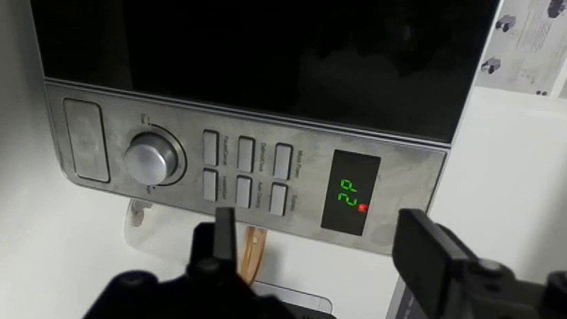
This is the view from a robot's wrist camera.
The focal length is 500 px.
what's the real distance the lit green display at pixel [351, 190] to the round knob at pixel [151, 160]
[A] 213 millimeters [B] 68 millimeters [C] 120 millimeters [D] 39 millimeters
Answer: [C]
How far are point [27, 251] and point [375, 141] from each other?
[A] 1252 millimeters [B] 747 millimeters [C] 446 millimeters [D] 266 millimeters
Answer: [D]
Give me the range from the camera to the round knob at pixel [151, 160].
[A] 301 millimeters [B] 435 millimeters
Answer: [A]
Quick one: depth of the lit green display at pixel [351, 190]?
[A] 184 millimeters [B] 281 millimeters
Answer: [B]
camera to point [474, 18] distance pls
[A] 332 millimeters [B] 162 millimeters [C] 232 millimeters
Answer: [C]
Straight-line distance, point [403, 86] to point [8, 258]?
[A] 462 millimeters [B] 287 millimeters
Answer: [B]
